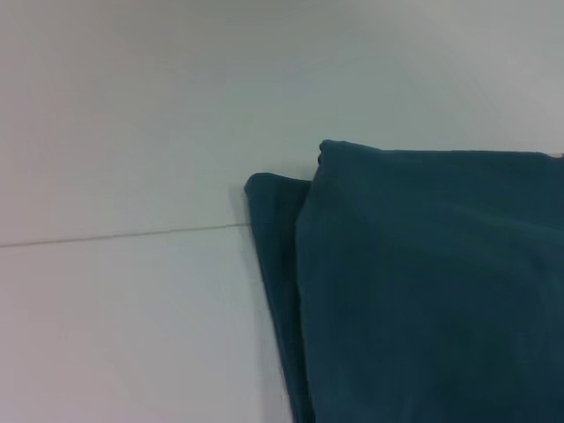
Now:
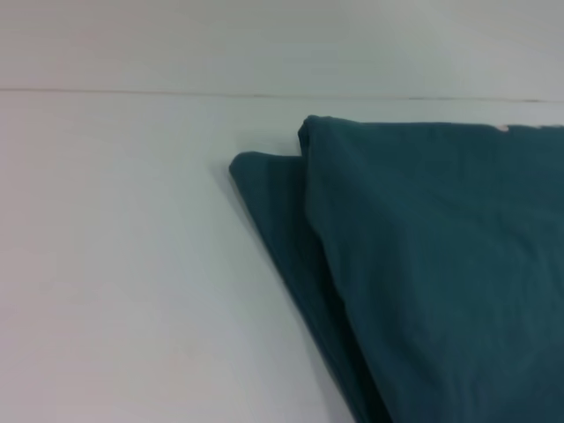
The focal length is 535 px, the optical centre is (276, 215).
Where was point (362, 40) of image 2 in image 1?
[462, 128]
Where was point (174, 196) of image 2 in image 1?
[229, 364]
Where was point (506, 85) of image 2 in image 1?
out of view
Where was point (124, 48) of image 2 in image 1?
[187, 169]
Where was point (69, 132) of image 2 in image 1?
[113, 284]
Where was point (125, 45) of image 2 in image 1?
[188, 166]
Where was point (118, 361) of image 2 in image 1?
out of view
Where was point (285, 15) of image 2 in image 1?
[368, 108]
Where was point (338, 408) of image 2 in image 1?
out of view
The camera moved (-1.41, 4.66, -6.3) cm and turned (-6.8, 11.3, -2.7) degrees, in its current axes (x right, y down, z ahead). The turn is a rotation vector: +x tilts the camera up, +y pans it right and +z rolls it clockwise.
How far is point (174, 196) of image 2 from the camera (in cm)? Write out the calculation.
Match in image 1: (229, 364)
Lens distortion: small
Corrected for the turn = (229, 364) rotated by (6.8, -11.3, 2.7) degrees = (116, 297)
Parallax in y = 297 - 196 = 101 px
Pixels from centre = 297 - 215 = 82 px
Depth = (focal length × move down - pixels from centre × move ahead) / parallax = (535 × 4.66 - 82 × (-6.3)) / 101 = (2493.1 - (-516.6)) / 101 = 3009.7 / 101 = 29.8 cm
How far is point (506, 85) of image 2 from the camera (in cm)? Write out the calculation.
Match in image 1: out of view, so can't triangulate
Depth ≈ 52.6 cm
